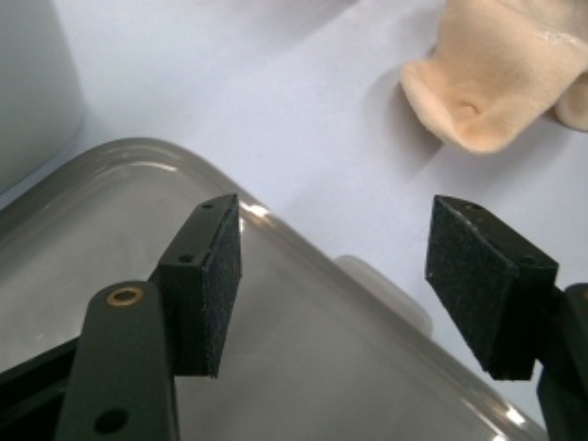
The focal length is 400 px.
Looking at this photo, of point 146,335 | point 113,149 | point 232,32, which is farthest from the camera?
point 232,32

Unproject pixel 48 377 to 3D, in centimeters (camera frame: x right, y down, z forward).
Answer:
(-4.0, 2.6, 6.5)

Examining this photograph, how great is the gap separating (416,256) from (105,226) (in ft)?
0.383

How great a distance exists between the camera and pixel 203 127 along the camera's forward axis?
16.6cm

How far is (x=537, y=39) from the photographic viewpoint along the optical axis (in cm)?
16.4

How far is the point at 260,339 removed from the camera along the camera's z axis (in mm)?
133

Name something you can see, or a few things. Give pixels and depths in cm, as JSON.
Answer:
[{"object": "sock", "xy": [511, 83], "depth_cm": 16.8}, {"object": "tray", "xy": [90, 276], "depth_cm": 13.2}]

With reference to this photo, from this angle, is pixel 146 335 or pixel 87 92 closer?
pixel 146 335

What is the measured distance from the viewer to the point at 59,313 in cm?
12.6

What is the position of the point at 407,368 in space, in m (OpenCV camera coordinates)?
(0.039, 0.051, 0.136)

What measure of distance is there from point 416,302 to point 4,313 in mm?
138

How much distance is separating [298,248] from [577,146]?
158 mm

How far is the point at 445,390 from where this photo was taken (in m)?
0.135

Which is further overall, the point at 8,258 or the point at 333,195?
the point at 333,195

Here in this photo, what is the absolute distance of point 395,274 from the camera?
15.2 centimetres

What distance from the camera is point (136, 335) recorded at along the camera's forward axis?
60mm

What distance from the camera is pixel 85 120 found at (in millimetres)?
159

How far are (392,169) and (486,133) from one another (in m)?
0.042
